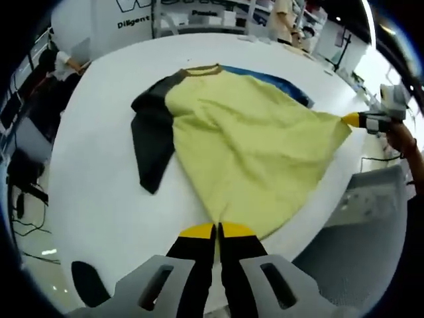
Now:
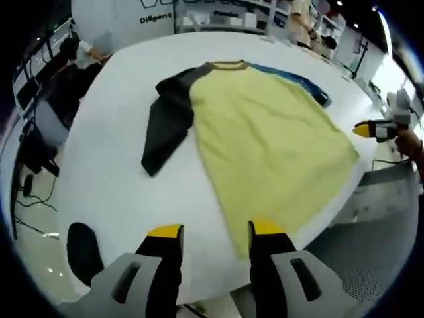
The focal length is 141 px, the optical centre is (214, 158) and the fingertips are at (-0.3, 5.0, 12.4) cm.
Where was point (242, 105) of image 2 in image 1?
[217, 113]
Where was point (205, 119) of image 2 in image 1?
[183, 130]
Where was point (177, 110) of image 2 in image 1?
[156, 123]
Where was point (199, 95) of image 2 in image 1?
[174, 105]
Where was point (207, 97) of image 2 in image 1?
[182, 107]
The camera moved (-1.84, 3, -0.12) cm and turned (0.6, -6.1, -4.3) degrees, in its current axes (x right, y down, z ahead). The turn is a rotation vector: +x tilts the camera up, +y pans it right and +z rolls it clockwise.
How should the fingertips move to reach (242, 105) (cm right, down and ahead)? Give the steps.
In image 1: (217, 113)
Lens distortion: too large to triangulate
Depth ≈ 24.9 cm
Right of the camera ≈ 5.3 cm
Down from the camera ≈ -10.0 cm
Offset = (right, down, depth) − fingertips = (5.3, -10.0, 24.9) − (-0.3, 5.0, 12.4) = (5.6, -15.0, 12.5) cm
Would the fingertips close on that exact spot? no
